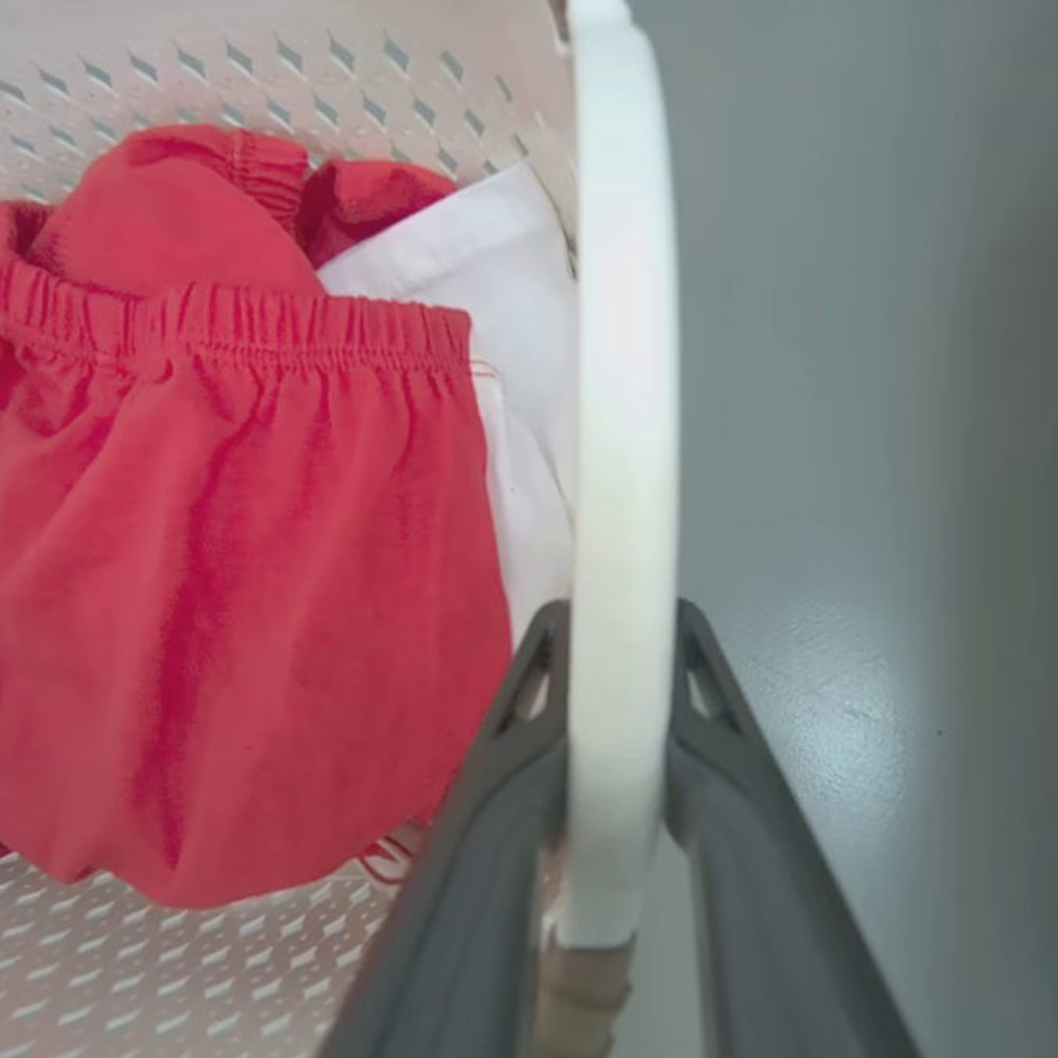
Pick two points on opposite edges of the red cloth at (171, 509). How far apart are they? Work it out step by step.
Real size ≈ 17.7 cm
Edge pixels: (149, 895), (194, 127)
Apparent size = √((194 - 149)² + (895 - 127)²) = 769 px
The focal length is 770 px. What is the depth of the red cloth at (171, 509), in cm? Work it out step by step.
Distance = focal length × real size / apparent size = 770 × 17.7 / 769 = 17.7 cm
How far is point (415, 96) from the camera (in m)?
0.182
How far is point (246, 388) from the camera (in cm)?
16.5
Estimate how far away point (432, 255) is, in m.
0.185
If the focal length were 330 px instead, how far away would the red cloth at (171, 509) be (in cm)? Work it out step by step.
Distance = focal length × real size / apparent size = 330 × 17.7 / 769 = 7.6 cm
